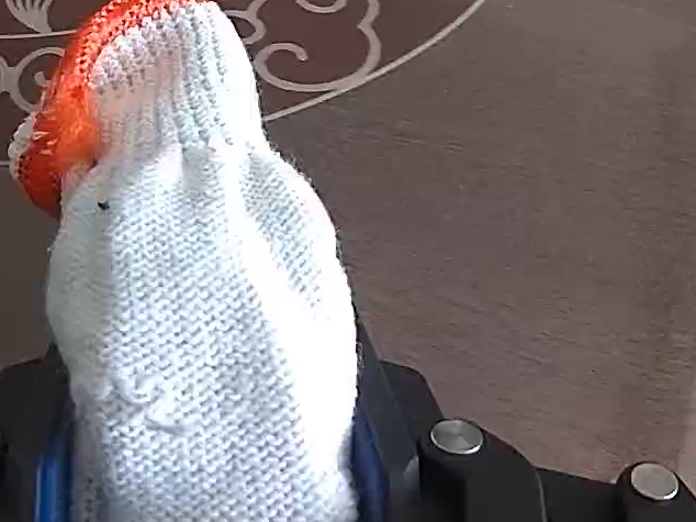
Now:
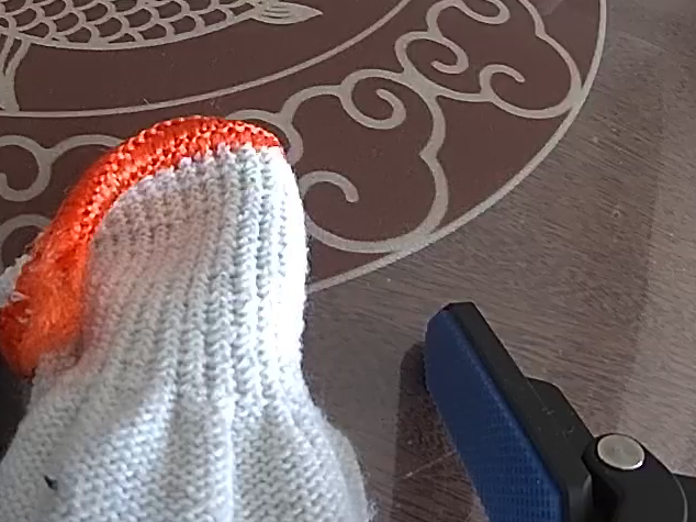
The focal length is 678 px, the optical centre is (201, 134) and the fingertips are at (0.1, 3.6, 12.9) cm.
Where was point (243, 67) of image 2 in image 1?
out of view
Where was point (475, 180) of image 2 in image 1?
[403, 39]
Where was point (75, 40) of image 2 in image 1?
out of view
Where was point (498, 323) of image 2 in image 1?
[429, 131]
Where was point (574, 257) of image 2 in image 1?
[491, 83]
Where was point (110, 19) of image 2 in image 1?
out of view
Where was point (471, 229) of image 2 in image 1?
[400, 70]
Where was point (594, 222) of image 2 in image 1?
[509, 59]
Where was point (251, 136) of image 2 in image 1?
out of view
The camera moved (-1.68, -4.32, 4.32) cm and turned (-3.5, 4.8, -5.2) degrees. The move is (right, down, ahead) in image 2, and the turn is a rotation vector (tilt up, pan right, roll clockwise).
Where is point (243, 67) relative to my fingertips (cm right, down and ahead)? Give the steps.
In image 1: out of view, so can't triangulate
Estimated depth ≈ 16.2 cm
Right of the camera = (x − centre x) × depth ÷ focal length = (243 − 201) × 16.2 ÷ 678 = 1.0 cm
Down from the camera = (y − centre y) × depth ÷ focal length = (67 − 134) × 16.2 ÷ 678 = -1.6 cm
Offset = (right, down, depth) − fingertips = (1.0, -1.6, 16.2) − (0.1, 3.6, 12.9) = (0.9, -5.2, 3.3) cm
Between the fingers? no
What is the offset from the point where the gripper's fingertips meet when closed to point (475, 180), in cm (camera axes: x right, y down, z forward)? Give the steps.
In image 1: (403, 39)
Lens distortion: noticeable, but triangulation still works here
Without the rotation = (403, 39) rotated by (3.5, -4.8, 5.2) degrees = (354, 15)
Parallax in y = 15 − 180 = -165 px
Pixels from centre = 15 − 134 = -119 px
Depth = (focal length × move down − pixels from centre × move ahead) ÷ parallax = (678 × (-4.32) − (-119) × 4.32) ÷ (-165) = (-2928.96 − (-514.08)) ÷ (-165) = -2414.88 ÷ (-165) = 14.6 cm
Right of the camera ≈ 6.3 cm
Down from the camera ≈ 1.1 cm
Offset = (right, down, depth) − fingertips = (6.3, 1.1, 14.6) − (0.1, 3.6, 12.9) = (6.2, -2.5, 1.7) cm
Between the fingers? no
